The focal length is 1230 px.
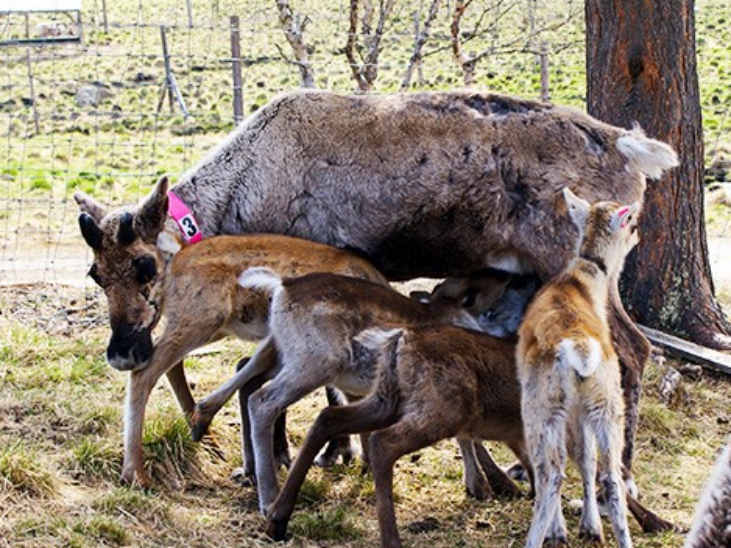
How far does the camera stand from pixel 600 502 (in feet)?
20.3

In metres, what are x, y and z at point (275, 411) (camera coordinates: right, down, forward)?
(-0.44, 0.67, 6.02)

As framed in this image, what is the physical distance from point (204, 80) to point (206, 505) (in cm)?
2529

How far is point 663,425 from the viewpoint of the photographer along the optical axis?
23.9 ft

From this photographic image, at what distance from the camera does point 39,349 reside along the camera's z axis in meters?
8.07

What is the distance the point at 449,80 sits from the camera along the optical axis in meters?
26.6

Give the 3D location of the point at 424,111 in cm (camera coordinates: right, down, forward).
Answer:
(33, -92, 691)

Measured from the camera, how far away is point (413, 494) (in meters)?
6.37

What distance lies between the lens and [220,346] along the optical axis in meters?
8.48

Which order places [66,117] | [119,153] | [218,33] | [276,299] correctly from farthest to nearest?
[218,33], [66,117], [119,153], [276,299]

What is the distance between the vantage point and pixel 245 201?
7.01 metres

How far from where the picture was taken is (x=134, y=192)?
1691 centimetres

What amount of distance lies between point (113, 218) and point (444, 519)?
244 cm

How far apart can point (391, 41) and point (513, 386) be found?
76.9ft

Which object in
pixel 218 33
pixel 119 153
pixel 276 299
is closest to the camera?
pixel 276 299

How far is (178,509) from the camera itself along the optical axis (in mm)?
6008

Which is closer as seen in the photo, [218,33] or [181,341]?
[181,341]

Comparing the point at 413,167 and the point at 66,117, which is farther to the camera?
the point at 66,117

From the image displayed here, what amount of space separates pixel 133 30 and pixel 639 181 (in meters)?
30.9

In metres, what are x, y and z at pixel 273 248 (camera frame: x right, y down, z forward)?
(-0.48, -0.13, 6.42)

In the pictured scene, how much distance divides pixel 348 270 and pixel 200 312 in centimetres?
80

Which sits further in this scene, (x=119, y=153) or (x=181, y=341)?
(x=119, y=153)

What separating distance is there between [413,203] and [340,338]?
1143 millimetres
